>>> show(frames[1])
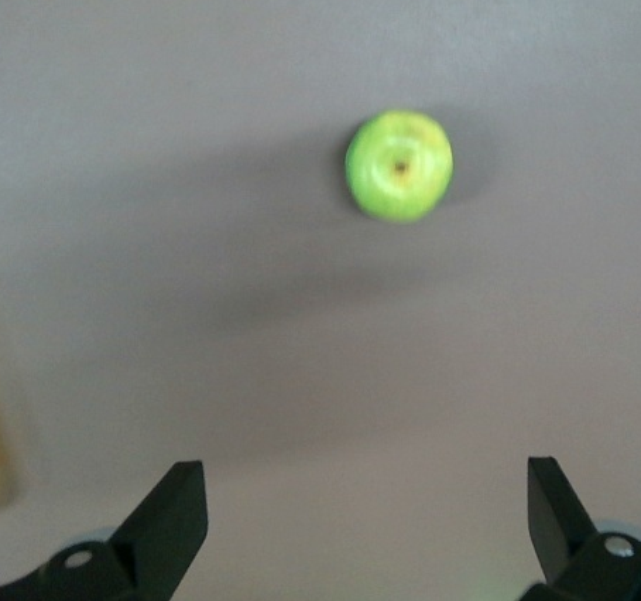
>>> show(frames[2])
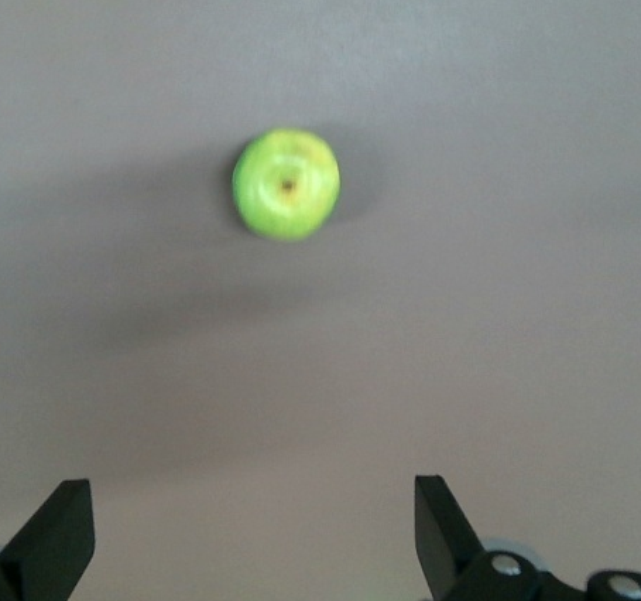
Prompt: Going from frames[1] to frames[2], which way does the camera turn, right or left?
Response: right

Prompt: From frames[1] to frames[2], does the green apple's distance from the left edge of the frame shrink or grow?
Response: shrink

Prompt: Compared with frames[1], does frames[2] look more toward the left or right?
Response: right

